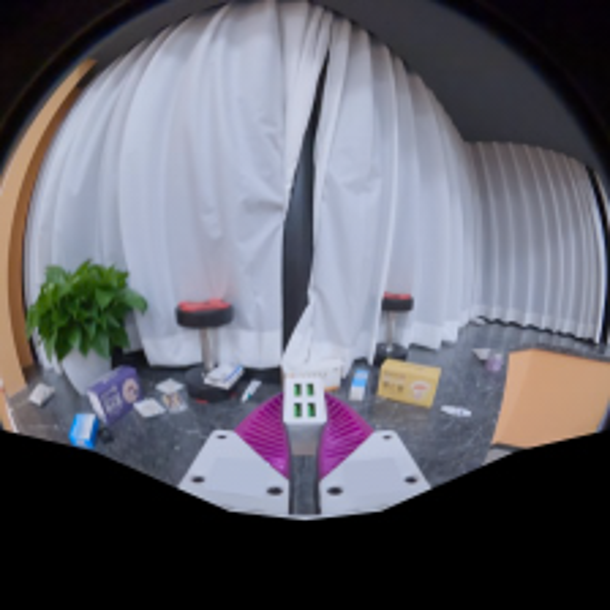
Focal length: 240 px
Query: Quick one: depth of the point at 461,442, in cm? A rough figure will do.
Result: 39 cm
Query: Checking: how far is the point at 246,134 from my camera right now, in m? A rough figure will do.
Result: 0.49 m
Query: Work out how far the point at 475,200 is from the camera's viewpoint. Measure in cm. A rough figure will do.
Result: 132 cm
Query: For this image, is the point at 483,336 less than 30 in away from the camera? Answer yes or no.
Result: no
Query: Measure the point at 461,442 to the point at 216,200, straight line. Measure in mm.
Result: 838 mm
